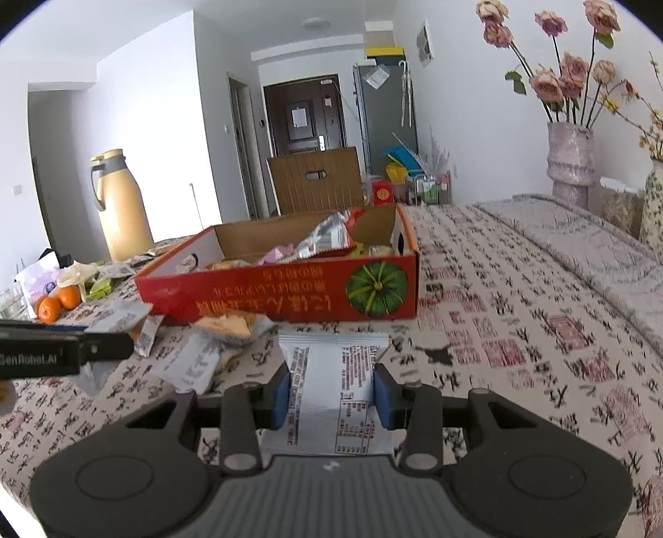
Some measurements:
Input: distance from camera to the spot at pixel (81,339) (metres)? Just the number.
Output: 0.117
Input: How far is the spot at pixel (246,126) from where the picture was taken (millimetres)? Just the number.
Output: 3586
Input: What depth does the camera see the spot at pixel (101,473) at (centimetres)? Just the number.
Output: 4.1
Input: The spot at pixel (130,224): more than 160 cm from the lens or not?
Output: no
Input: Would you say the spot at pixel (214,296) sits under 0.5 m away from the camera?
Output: yes
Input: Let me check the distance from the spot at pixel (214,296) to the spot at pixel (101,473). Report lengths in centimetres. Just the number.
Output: 28.4
